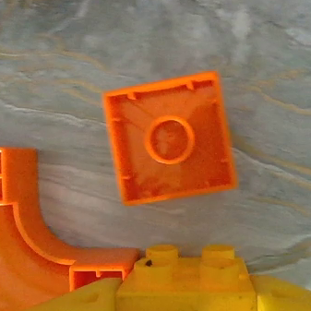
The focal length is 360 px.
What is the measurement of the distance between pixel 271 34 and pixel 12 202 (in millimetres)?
90

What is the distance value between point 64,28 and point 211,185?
0.218ft

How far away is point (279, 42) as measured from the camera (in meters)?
0.10

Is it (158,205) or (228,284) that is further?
(158,205)

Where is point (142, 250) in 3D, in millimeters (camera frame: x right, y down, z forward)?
(-4, 30, 113)

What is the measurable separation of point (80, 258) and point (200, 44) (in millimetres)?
73

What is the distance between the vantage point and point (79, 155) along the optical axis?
11.5 centimetres

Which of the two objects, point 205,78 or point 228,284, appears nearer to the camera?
point 228,284

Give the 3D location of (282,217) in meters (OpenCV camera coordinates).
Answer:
(0.038, 0.019, 0.106)

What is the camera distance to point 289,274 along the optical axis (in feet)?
0.35

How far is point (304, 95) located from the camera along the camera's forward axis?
0.10m

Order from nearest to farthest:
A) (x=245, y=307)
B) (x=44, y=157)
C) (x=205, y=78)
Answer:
(x=245, y=307) → (x=205, y=78) → (x=44, y=157)

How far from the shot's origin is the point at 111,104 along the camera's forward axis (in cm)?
10.1

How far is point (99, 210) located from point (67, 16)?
0.06m

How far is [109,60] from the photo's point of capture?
0.370 feet

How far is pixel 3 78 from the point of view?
11.8 centimetres

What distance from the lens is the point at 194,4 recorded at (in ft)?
0.35

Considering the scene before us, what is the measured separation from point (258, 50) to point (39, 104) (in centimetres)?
7.0

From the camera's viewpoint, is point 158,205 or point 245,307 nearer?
point 245,307

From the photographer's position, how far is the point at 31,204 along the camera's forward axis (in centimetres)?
11.3

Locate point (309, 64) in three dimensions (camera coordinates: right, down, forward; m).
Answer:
(0.046, -0.027, 0.104)

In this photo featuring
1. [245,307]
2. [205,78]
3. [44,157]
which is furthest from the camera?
[44,157]

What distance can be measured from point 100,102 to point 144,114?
0.062 feet
